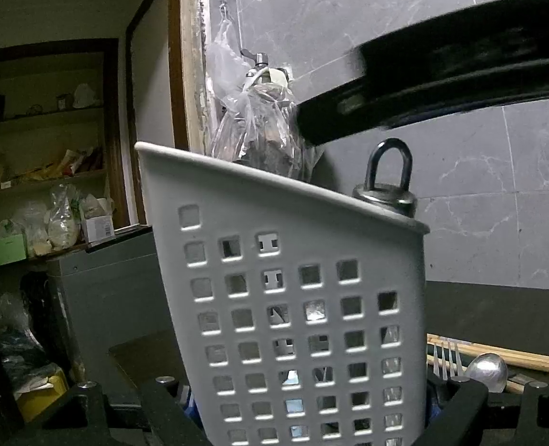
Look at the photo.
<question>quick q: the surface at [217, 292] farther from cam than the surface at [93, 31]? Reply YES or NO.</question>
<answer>NO</answer>
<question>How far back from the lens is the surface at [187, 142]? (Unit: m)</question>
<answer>0.870 metres</answer>
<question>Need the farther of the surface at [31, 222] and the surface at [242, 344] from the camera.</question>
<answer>the surface at [31, 222]</answer>
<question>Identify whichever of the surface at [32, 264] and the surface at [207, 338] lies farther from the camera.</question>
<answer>the surface at [32, 264]</answer>
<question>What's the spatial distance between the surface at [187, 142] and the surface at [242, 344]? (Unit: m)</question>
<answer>0.839 metres</answer>
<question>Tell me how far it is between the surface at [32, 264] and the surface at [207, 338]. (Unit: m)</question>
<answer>1.850 metres</answer>
